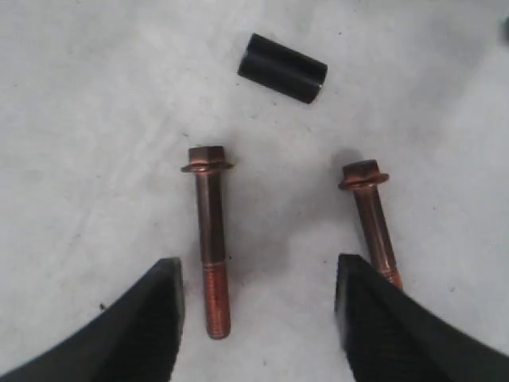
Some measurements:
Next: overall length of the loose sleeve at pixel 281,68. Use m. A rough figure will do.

Probably 0.03 metres.

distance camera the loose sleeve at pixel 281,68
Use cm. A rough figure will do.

That's 15 centimetres.

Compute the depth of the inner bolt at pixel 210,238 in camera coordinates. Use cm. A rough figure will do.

The camera is 14 centimetres from the inner bolt at pixel 210,238.

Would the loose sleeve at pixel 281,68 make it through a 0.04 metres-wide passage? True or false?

True.

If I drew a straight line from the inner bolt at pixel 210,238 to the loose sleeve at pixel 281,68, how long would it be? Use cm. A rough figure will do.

Just about 7 centimetres.

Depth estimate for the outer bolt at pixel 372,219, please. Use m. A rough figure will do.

The depth is 0.16 metres.

